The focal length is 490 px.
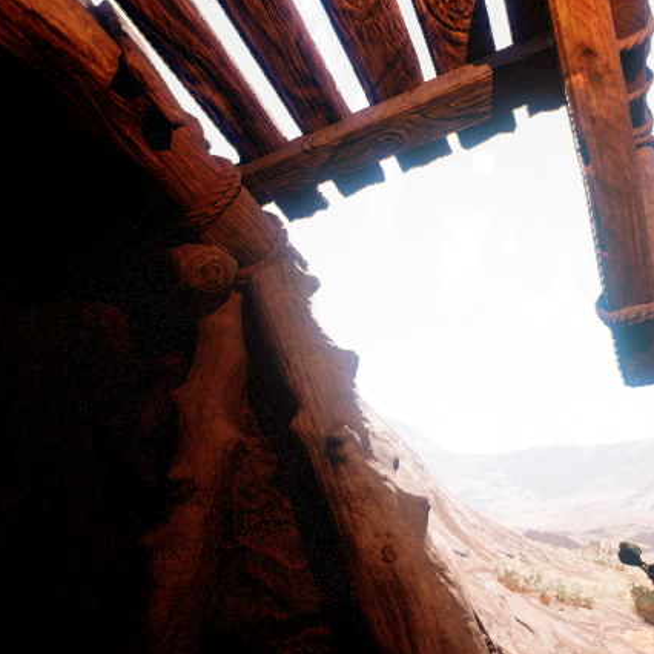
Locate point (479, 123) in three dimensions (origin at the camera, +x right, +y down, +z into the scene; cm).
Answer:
(88, -116, 283)

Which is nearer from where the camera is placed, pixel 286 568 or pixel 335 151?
pixel 286 568

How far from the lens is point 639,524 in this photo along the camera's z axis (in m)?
55.3

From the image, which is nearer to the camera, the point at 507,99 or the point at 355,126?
the point at 507,99

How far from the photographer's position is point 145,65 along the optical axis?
238 cm

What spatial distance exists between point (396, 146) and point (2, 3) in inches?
75.7

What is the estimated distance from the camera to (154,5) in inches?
101

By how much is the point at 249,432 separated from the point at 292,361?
65 cm

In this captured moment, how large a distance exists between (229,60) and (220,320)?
59.7 inches

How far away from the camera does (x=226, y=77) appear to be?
2833 millimetres

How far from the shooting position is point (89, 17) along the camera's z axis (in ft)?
7.78

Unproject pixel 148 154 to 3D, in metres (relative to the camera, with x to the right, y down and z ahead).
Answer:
(-0.92, -0.89, 2.68)

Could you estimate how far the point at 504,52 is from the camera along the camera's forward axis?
2.59 m

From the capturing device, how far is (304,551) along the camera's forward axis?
247 centimetres

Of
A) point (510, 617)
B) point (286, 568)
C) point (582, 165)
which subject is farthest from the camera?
point (510, 617)

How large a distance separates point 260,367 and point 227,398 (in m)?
0.42

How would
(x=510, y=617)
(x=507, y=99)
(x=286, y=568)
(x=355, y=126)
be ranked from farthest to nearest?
(x=510, y=617)
(x=355, y=126)
(x=507, y=99)
(x=286, y=568)

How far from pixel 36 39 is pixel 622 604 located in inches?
211

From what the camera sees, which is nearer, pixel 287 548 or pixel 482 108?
pixel 287 548

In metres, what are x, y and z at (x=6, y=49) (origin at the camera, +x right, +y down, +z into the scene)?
(-1.33, -1.15, 2.23)

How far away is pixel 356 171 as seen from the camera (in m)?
3.31

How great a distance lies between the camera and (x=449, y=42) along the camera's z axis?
261cm

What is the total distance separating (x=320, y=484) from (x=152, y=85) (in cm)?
203
